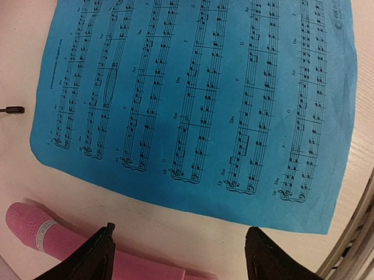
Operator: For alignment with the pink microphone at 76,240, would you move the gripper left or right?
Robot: Left.
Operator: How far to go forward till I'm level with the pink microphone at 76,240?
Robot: 3.0 cm.
